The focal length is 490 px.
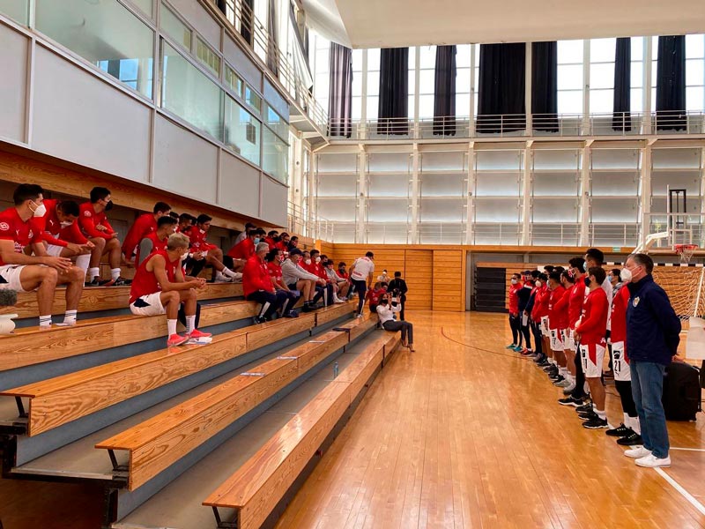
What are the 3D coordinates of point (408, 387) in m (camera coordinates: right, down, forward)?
(0.69, 1.51, 6.03)

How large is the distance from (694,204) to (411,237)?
34.7ft

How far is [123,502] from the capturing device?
219 cm

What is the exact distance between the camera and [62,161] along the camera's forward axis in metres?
4.64

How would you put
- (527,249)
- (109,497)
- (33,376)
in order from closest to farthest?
(109,497) < (33,376) < (527,249)

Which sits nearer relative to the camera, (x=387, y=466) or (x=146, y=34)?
(x=387, y=466)

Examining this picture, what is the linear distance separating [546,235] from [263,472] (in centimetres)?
1850

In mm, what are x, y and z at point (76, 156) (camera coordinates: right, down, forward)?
(-2614, -1021, 4637)

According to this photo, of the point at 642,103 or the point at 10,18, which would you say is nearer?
the point at 10,18

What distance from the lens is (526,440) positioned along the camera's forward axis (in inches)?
163

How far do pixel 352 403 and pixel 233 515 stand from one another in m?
2.95

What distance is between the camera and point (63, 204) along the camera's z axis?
3.83m

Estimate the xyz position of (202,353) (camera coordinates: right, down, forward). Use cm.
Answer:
(-113, 66, 368)

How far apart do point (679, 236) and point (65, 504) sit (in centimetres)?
1923

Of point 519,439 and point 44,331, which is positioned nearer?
point 44,331

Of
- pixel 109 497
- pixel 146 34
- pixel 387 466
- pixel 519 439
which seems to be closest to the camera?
pixel 109 497

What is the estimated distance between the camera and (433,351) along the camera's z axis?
8.88m

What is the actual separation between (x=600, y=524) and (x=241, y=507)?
198cm

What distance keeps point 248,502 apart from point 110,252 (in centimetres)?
353

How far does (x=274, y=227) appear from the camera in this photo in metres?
10.7

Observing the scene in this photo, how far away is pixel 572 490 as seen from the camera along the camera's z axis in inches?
123

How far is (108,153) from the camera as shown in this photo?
16.7ft

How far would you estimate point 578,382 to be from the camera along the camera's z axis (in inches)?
212
